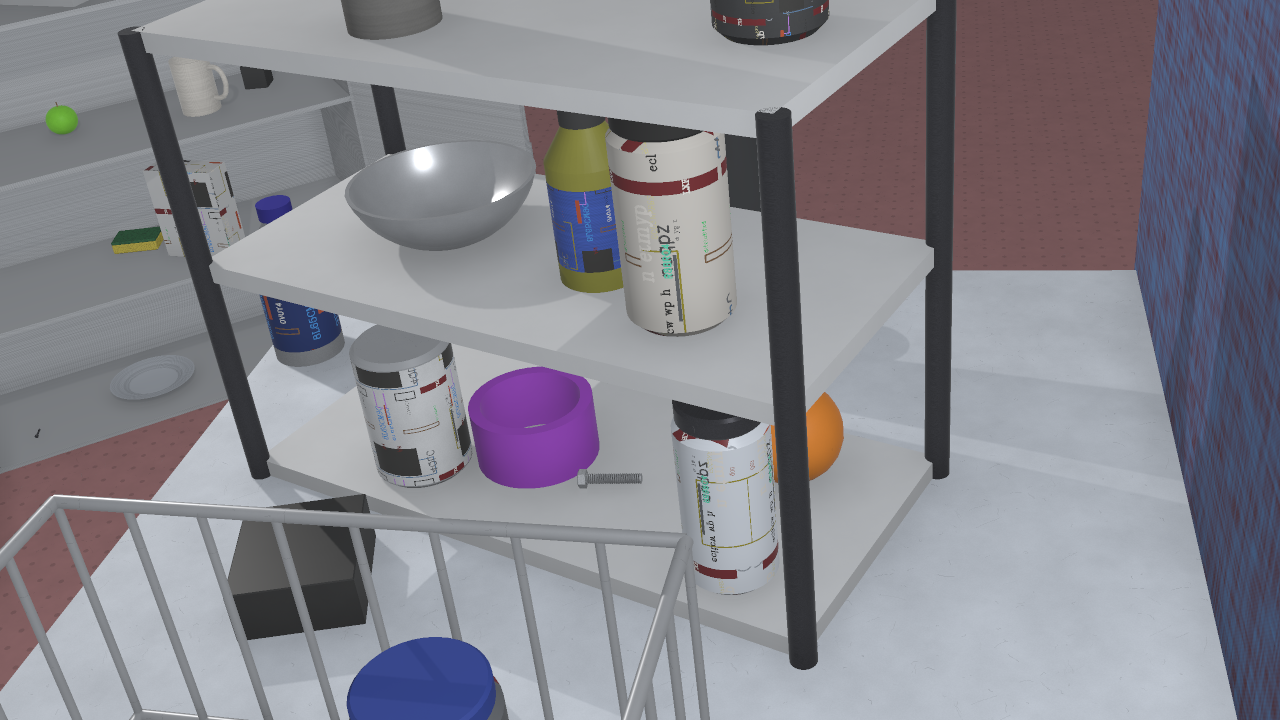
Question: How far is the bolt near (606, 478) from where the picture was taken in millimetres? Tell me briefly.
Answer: The depth is 1021 millimetres.

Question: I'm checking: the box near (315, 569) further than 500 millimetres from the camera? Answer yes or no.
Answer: yes

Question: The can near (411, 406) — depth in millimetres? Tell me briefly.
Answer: About 1007 millimetres from the camera.

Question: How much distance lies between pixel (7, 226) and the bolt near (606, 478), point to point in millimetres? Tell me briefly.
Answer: It's about 2369 millimetres.

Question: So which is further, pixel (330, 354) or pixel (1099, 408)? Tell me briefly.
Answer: Pixel (330, 354) is further away.

